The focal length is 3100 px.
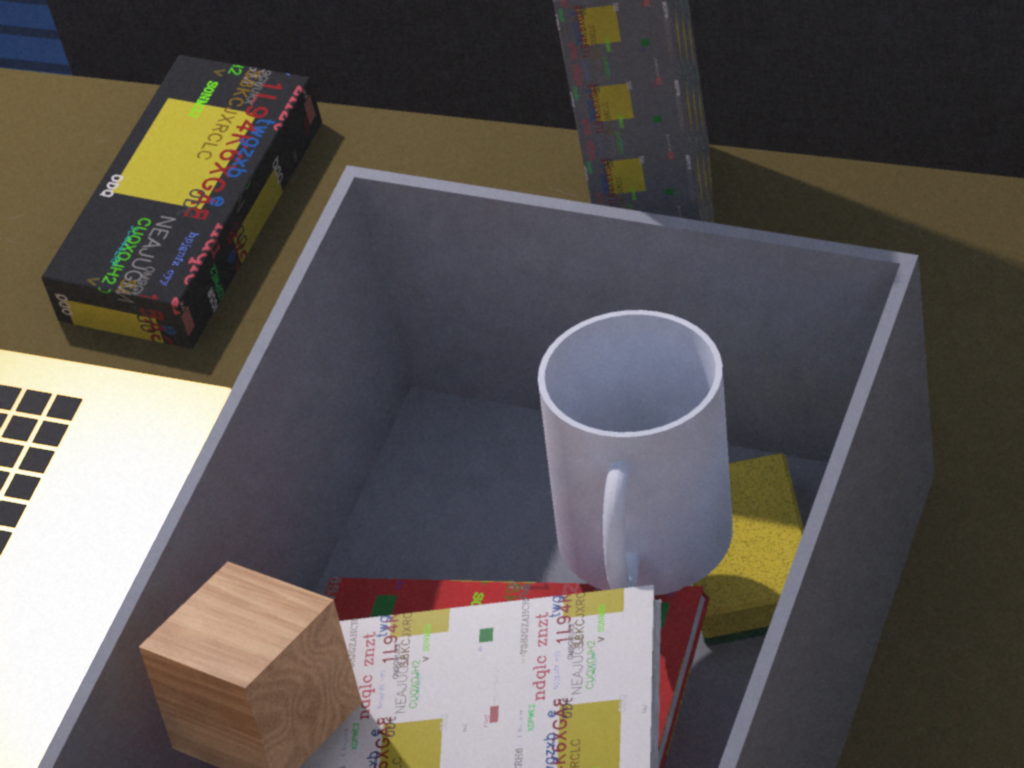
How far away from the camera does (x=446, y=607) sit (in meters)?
1.541

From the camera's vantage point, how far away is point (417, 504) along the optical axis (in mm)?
1647

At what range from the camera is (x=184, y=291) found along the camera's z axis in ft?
5.657

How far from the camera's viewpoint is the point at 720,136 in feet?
7.038

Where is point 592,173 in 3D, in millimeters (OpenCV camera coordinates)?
(40, -106, 1552)

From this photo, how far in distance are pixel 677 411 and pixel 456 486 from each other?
18.7 cm

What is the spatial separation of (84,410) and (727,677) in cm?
40.5

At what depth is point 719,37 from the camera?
2071 mm

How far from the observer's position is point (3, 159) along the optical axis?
1.872m

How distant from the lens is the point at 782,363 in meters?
1.573

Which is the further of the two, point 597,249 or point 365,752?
point 597,249

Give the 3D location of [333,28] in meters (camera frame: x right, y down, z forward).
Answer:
(-0.125, -0.250, 2.175)

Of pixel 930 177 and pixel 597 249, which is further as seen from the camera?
pixel 930 177

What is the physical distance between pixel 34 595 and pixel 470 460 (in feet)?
0.794

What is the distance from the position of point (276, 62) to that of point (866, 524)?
0.870 meters

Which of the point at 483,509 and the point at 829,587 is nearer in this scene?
the point at 829,587

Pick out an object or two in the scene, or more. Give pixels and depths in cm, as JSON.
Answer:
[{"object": "cube", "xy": [251, 672], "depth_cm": 135.1}, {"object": "mug", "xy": [640, 478], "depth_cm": 142.7}]

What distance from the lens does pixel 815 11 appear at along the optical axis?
2.026 metres
